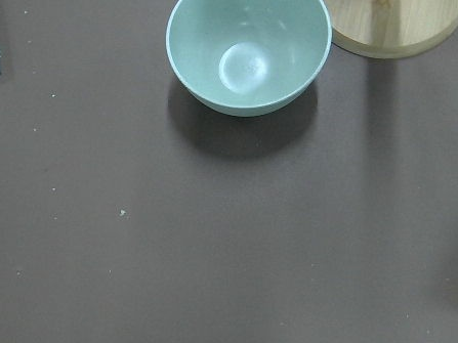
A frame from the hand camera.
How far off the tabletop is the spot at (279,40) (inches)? 0.6
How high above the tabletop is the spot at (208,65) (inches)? 0.7
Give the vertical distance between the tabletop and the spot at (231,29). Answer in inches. 0.7
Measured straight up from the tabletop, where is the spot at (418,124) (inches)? 0.0
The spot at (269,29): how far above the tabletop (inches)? 0.7
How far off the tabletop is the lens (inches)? 15.8
